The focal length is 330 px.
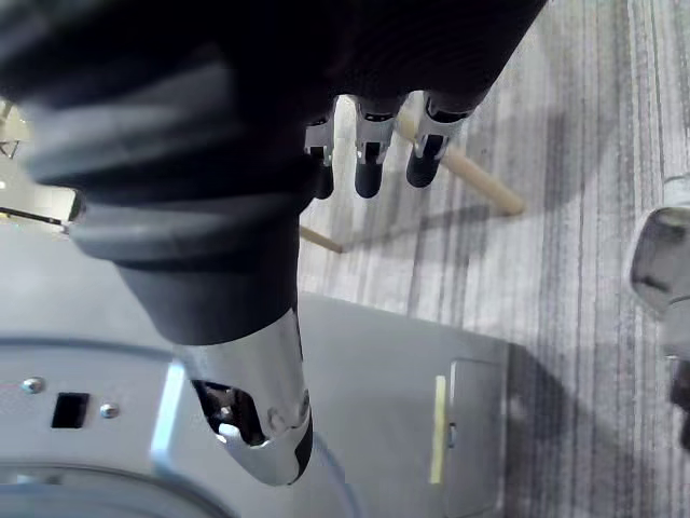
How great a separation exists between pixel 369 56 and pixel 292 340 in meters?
0.060

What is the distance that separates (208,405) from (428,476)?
32.1cm

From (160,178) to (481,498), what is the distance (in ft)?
1.465

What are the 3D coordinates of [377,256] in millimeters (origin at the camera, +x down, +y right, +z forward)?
(-29, 81, 648)

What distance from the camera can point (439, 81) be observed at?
7.4 cm

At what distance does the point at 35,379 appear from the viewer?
167mm

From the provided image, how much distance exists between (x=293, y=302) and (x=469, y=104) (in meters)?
0.072

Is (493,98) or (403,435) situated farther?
(493,98)

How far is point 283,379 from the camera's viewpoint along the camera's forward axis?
0.073 m

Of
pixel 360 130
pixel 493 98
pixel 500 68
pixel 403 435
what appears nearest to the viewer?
pixel 500 68

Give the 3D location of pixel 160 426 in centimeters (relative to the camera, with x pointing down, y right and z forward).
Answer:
(9.5, -10.8, 19.7)

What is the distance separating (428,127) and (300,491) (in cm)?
25.9

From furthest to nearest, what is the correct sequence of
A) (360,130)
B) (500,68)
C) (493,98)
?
(493,98)
(360,130)
(500,68)

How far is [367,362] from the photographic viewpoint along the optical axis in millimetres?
289

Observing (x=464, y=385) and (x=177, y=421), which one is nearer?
(x=177, y=421)

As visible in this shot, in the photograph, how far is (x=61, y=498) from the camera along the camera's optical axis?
0.550 ft

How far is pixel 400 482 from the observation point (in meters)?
0.298

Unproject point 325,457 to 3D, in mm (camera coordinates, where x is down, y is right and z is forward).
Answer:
(148, -10, 258)

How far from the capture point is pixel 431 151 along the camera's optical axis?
0.157 m

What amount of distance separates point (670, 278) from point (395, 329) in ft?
0.829

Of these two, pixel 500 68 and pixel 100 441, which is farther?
pixel 100 441

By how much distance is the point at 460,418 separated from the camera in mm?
352

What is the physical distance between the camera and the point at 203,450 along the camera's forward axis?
0.210 meters
